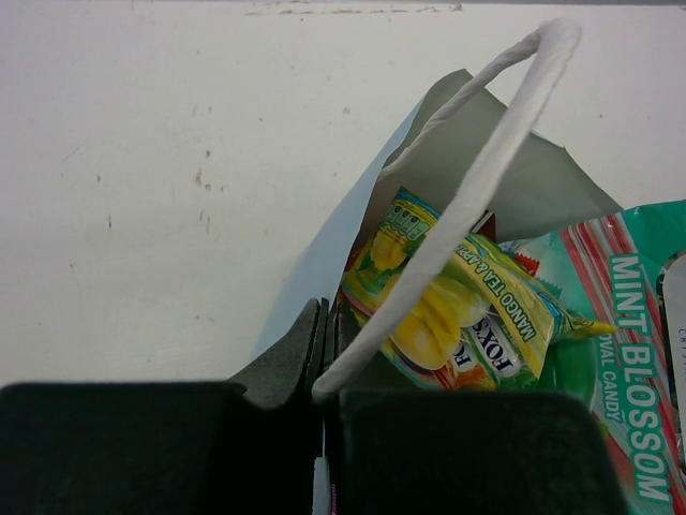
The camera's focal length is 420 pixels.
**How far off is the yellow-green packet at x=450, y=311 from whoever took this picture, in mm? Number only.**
181

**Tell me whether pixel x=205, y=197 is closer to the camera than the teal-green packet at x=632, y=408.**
No

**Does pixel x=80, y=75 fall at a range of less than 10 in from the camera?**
No

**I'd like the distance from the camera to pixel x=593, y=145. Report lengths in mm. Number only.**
532

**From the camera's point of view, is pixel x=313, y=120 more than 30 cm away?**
Yes

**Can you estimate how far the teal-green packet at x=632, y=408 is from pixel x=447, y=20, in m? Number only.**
0.541

